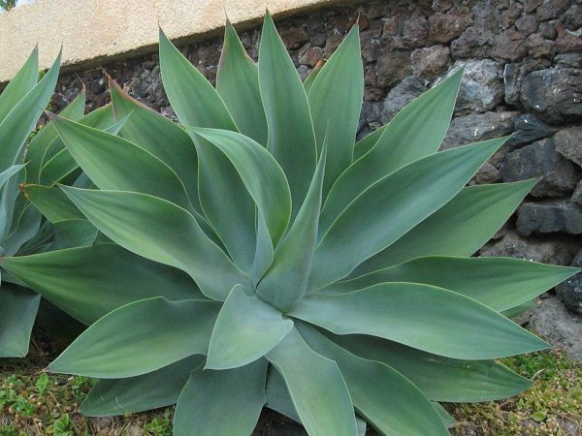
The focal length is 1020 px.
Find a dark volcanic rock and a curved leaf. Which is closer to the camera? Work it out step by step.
Dark volcanic rock: pixel (533, 248), depth ≈ 306.4 cm
Curved leaf: pixel (417, 331), depth ≈ 189.1 cm
Comparison: 189.1 < 306.4
Closer: curved leaf
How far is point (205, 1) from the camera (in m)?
3.798
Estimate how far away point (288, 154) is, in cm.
211.1
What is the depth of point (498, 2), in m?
3.078
